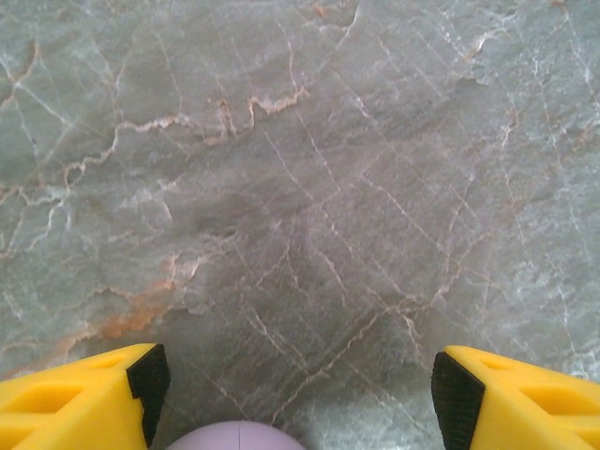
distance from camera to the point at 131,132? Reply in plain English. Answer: Maybe 3.7 inches.
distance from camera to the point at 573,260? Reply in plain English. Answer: Maybe 4.3 inches.
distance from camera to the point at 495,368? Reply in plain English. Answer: Maybe 3.0 inches.
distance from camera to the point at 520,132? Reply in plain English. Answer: Maybe 4.2 inches.
